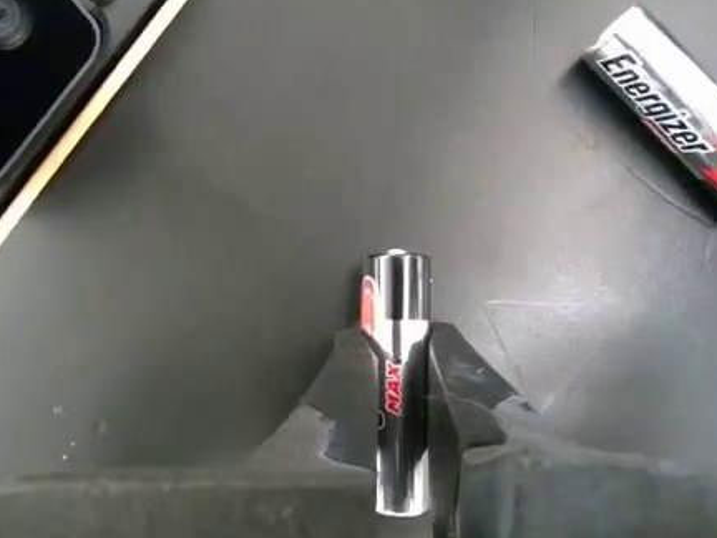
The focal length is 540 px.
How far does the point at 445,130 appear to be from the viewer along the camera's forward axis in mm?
116

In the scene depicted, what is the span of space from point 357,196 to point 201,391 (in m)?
0.052

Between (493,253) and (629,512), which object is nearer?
(629,512)

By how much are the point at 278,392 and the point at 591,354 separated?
0.216 feet

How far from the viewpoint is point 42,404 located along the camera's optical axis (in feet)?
0.353

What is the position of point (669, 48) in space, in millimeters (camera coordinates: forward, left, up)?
(107, -59, 42)

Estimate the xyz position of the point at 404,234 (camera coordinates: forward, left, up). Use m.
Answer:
(0.114, -0.009, 0.007)

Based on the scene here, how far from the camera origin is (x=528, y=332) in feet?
0.378

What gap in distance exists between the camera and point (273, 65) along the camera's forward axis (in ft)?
0.376

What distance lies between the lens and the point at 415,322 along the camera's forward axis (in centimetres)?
10.4

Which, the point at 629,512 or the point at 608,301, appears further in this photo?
the point at 608,301

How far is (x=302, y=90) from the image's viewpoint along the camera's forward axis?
0.115 m

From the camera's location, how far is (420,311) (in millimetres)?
105

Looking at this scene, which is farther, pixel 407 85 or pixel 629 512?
pixel 407 85

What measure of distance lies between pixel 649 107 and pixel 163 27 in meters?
0.103

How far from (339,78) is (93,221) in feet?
0.199

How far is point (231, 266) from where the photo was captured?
0.366 ft

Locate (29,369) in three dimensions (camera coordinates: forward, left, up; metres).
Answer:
(0.108, 0.069, -0.021)

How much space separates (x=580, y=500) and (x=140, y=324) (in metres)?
0.093

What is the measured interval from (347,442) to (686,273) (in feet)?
0.294

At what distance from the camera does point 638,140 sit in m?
0.118
